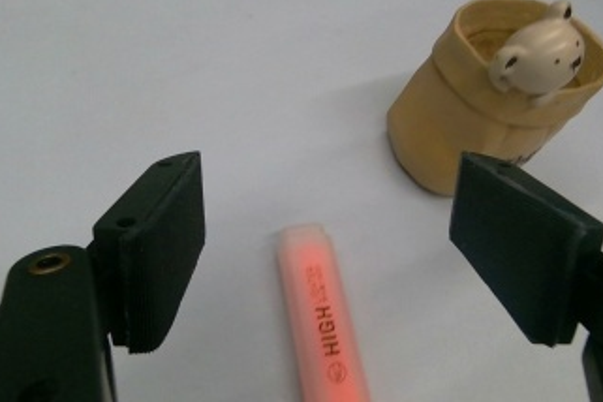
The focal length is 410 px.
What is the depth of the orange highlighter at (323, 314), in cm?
17.1
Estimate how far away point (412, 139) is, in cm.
21.1
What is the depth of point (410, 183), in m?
0.226
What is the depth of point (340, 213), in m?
0.209
